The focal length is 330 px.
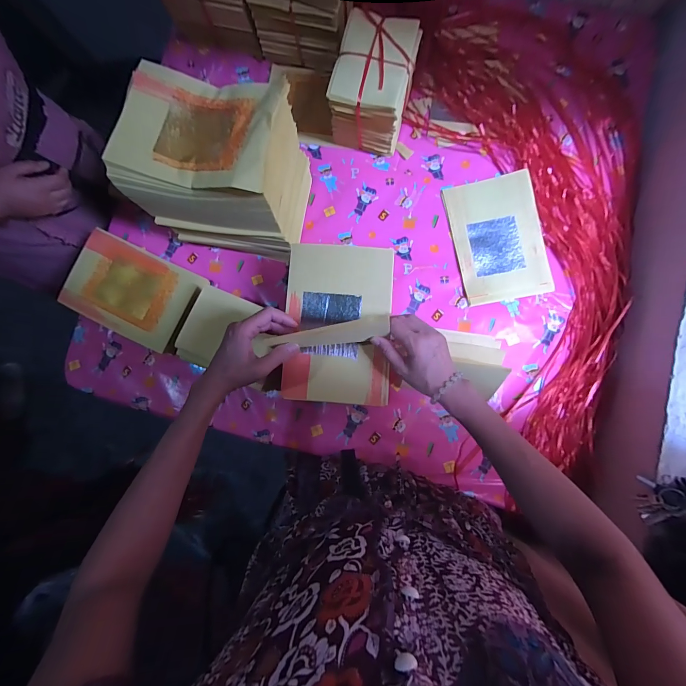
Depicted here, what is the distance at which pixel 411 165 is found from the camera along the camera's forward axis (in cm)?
65.6

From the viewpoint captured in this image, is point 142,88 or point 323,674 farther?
point 142,88

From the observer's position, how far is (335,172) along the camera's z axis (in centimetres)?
66.5

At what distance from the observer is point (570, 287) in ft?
2.033

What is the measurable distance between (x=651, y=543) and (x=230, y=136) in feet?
2.580

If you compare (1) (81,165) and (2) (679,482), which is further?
(1) (81,165)

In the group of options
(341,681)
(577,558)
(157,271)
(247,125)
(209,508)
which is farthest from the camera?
(209,508)

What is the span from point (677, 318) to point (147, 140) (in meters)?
0.801

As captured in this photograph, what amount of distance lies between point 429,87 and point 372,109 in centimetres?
20.4

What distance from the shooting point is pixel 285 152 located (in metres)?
0.494

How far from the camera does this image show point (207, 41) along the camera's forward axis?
68.1 cm

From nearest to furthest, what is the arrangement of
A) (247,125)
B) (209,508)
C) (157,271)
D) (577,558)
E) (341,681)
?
(341,681) → (577,558) → (247,125) → (157,271) → (209,508)

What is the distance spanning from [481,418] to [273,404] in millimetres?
380

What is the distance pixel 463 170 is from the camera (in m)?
0.652

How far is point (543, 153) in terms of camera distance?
0.625m

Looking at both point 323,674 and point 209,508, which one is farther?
point 209,508

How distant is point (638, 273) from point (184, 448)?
2.487 feet

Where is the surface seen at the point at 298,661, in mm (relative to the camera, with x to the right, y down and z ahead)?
(-25, 182, 198)

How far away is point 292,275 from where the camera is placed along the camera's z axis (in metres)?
0.509

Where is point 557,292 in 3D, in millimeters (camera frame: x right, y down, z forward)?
(398, -96, 620)

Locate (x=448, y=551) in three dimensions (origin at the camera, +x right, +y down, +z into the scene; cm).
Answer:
(9.2, 18.2, 29.9)

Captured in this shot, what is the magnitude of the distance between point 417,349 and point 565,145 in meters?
0.556

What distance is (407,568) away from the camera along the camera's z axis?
27.1 centimetres
